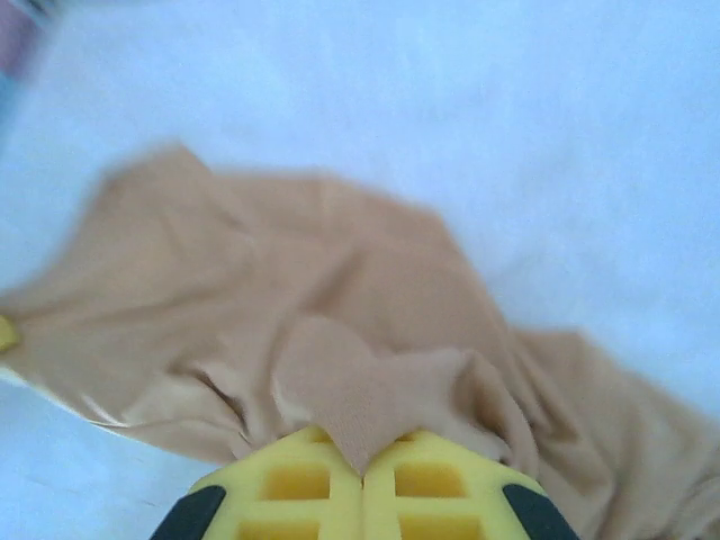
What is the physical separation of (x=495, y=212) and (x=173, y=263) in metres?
0.246

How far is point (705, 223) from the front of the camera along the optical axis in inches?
10.04

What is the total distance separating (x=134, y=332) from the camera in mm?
320

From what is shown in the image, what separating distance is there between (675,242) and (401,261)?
0.161m

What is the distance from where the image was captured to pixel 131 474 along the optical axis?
1.071 ft

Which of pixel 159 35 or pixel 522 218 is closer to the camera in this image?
pixel 522 218

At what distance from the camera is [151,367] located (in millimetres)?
304

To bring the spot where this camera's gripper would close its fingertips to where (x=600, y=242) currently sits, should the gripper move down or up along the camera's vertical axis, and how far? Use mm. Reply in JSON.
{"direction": "up", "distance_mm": 53}

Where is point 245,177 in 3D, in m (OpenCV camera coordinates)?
(-0.091, -0.079, 0.370)

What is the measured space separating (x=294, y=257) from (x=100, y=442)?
0.700 ft

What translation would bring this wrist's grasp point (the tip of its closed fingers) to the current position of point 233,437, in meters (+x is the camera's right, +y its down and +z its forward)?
(-0.079, 0.071, 0.189)

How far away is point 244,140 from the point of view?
1.258 ft

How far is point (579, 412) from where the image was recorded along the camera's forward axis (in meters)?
0.217

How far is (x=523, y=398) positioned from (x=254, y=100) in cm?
32.7

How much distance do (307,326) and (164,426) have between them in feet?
0.399

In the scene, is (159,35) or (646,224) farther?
(159,35)

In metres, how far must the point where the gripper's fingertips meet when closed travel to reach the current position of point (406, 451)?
0.021

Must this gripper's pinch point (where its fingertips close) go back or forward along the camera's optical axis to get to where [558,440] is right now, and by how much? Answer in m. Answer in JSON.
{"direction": "forward", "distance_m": 0.119}

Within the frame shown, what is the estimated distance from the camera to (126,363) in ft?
1.011

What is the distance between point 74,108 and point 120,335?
0.988 feet

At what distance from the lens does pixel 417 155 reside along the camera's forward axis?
1.070 feet

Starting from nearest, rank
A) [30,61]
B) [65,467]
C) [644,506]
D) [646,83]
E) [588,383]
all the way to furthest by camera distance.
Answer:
[644,506] → [588,383] → [646,83] → [65,467] → [30,61]

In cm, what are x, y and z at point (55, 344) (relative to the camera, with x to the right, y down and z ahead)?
(-21.6, 5.3, 31.6)

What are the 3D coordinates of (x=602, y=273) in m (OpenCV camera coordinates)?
(0.149, 0.001, 0.265)

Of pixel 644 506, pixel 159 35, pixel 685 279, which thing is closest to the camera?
pixel 644 506

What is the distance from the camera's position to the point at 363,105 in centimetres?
35.4

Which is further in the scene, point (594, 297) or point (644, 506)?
point (594, 297)
